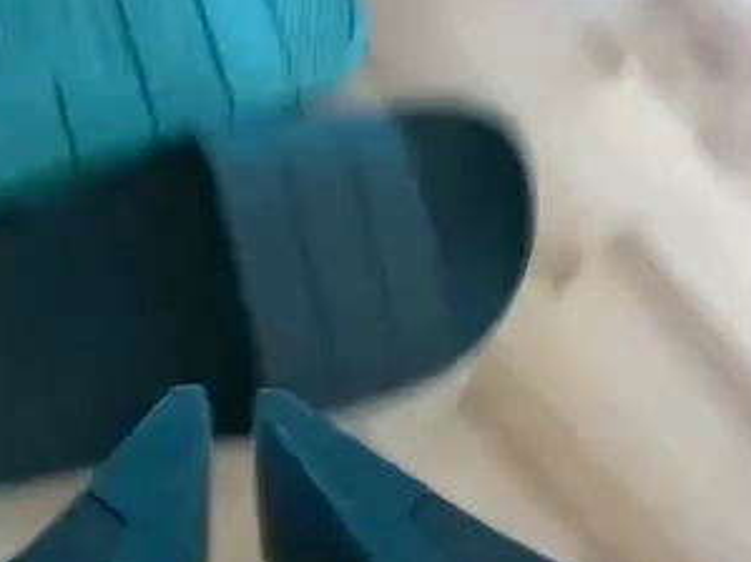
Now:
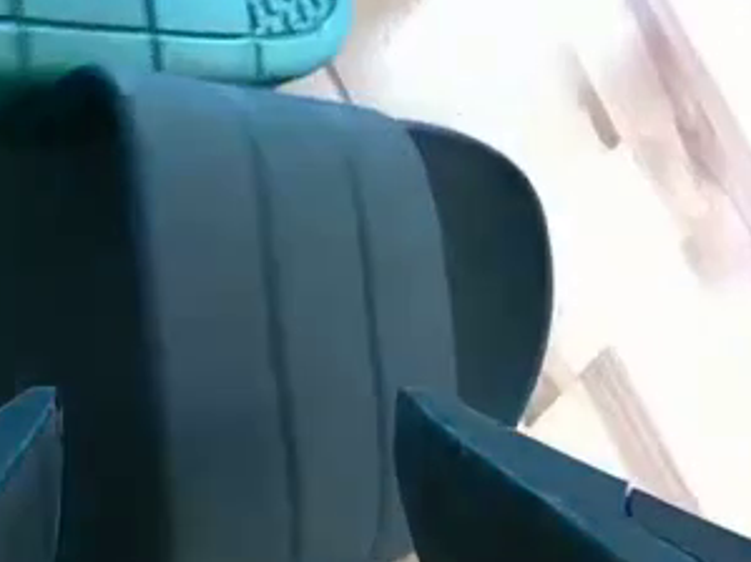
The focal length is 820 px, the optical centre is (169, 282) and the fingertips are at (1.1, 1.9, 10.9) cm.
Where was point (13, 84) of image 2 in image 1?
[157, 136]
